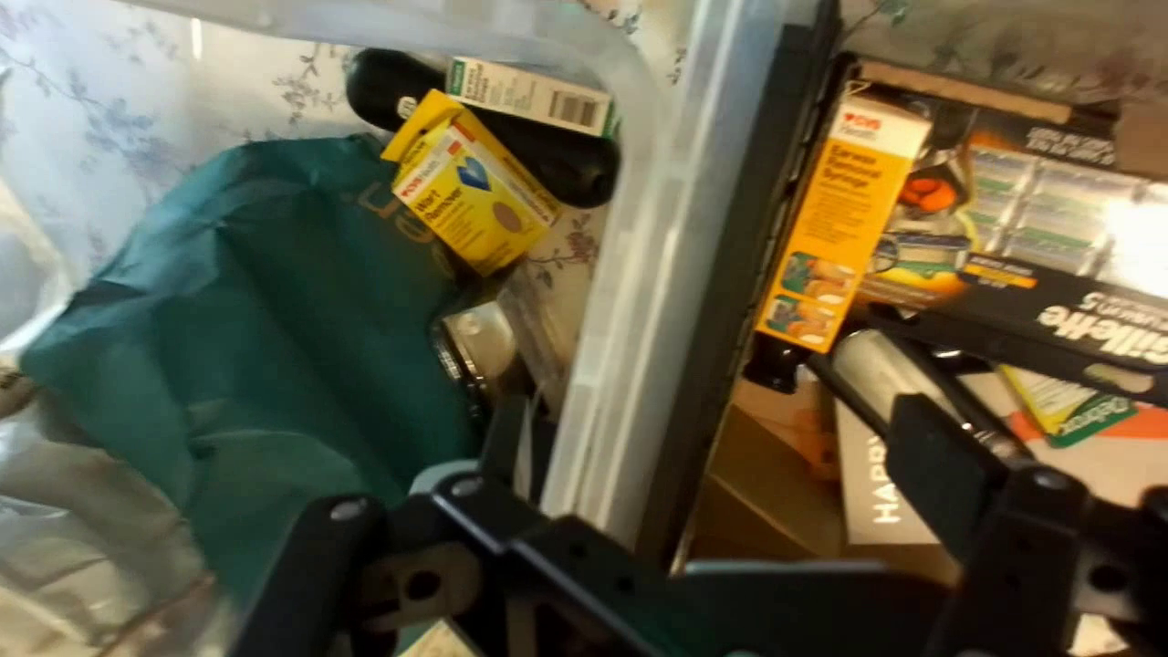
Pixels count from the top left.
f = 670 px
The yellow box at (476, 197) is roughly 11 cm across.
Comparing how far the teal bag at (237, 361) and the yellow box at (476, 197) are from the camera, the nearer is the teal bag.
